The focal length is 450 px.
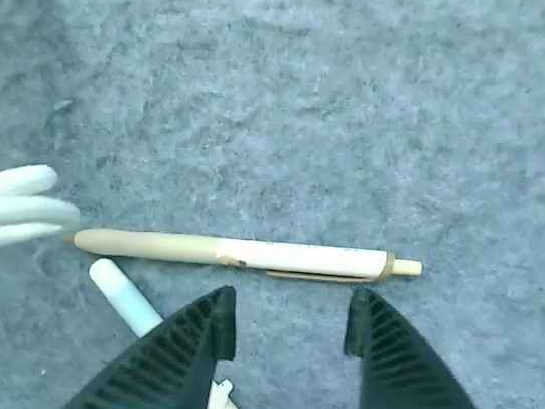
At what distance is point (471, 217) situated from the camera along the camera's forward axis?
168 mm

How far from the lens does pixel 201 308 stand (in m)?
0.118

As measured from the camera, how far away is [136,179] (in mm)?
189

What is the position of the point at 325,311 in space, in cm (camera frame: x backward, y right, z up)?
(-18.3, 2.2, -4.3)

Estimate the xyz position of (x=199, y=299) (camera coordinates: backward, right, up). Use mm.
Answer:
(-121, -19, -25)

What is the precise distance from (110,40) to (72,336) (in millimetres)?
131

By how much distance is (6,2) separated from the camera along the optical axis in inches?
7.41

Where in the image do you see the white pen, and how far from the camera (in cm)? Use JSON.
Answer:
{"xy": [136, 312], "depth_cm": 18.8}

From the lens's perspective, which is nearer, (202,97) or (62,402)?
(202,97)

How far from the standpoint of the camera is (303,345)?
0.186m

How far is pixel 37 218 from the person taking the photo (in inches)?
4.88

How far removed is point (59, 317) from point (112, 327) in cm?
2.6

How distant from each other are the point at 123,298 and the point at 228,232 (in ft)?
0.171

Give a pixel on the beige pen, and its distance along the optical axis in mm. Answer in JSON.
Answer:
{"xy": [238, 257], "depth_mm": 177}

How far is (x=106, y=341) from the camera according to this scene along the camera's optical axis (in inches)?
8.00

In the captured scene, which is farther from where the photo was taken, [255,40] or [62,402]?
[62,402]

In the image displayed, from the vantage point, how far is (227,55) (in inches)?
6.89

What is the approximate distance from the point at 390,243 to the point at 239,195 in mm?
62

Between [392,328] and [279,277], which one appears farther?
[279,277]
